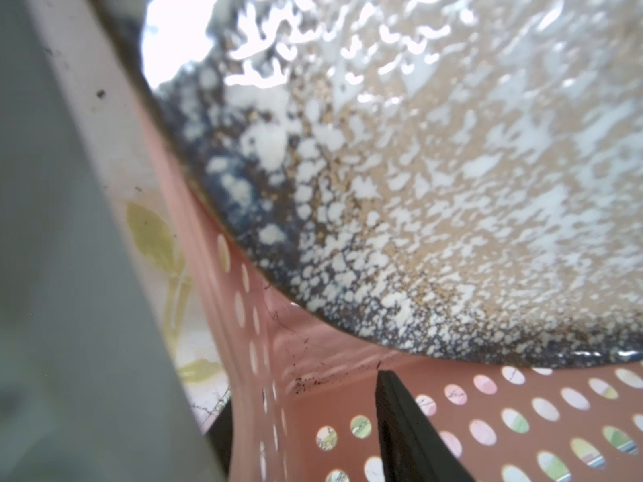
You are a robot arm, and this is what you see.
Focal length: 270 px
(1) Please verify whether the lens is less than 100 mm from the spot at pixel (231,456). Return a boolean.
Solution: True
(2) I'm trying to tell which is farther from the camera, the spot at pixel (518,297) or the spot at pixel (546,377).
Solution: The spot at pixel (546,377)
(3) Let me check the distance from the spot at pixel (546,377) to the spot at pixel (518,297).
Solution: 49 mm
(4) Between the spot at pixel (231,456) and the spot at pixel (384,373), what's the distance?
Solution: 53 mm
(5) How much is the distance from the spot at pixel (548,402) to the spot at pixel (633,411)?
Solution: 29 mm
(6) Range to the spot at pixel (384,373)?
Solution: 94 mm
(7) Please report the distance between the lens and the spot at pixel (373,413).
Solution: 111 mm
